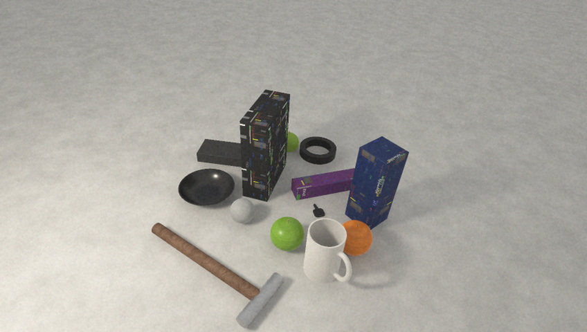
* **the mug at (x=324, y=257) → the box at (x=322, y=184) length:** 25.9 centimetres
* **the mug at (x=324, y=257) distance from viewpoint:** 63.0 centimetres
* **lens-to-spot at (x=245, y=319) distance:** 58.9 centimetres
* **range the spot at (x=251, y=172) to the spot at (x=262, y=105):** 15.6 centimetres
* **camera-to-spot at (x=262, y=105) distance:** 78.2 centimetres
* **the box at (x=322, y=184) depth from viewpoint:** 85.8 centimetres
